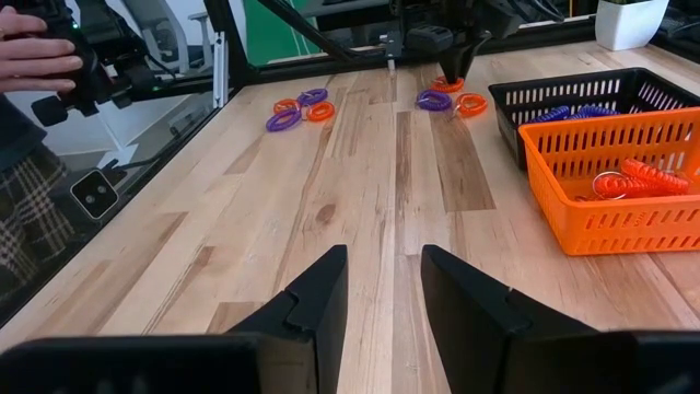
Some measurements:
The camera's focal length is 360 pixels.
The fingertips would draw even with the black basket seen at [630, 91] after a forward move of 11 in.
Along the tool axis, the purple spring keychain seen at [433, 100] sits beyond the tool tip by 17 in.
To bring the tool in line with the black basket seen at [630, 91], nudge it right.
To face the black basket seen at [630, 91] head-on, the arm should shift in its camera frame up.
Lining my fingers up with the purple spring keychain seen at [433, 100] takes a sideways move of 4 in right.
